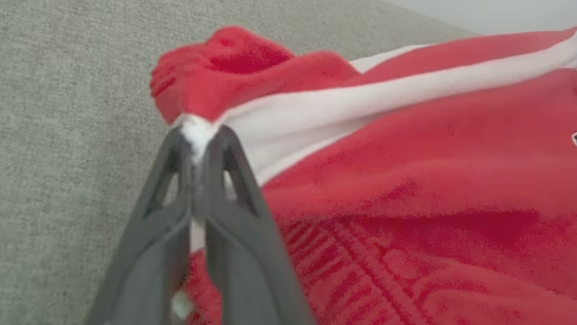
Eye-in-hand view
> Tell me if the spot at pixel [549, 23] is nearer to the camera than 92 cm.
Yes.
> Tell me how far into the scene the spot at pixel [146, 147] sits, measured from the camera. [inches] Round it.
Somewhere near 6 in.
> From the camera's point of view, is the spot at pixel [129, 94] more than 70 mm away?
Yes.
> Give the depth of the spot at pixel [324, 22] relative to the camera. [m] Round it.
0.27 m from the camera.
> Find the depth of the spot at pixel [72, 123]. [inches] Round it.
I'd say 5 in.
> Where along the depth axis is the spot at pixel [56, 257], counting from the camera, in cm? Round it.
The depth is 11 cm.
